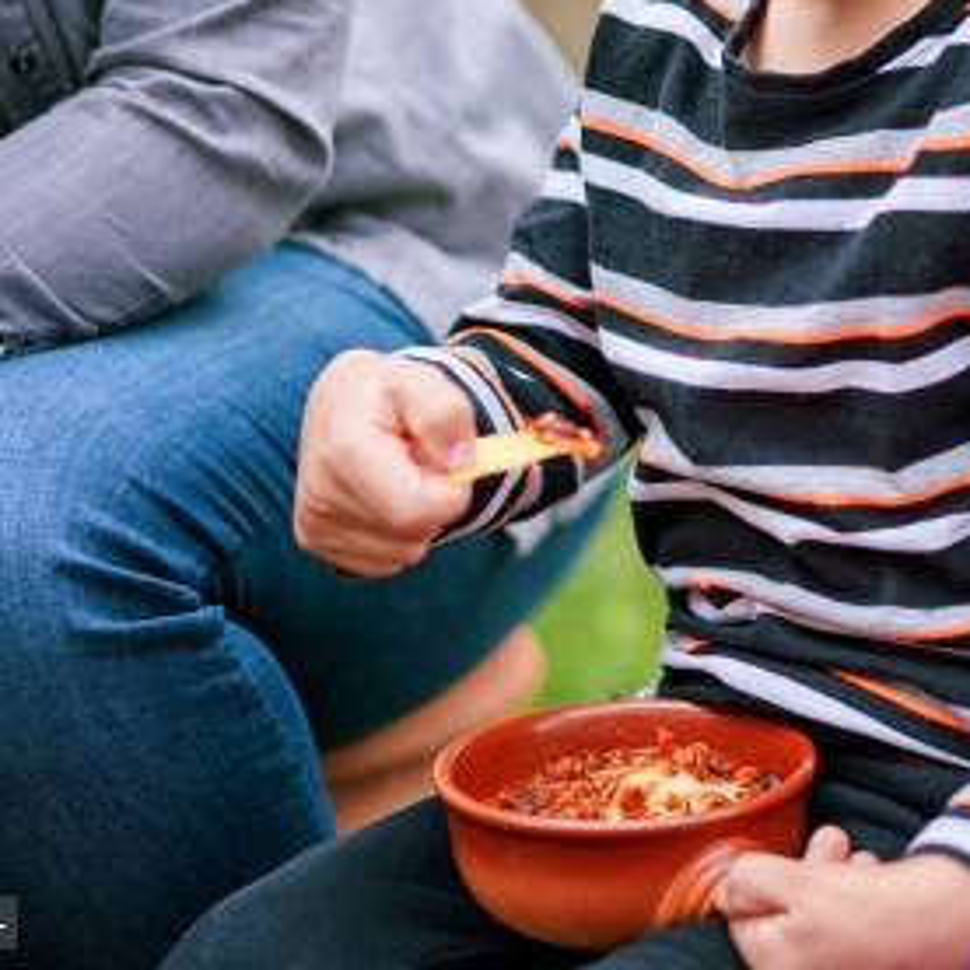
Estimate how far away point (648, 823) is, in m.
2.498
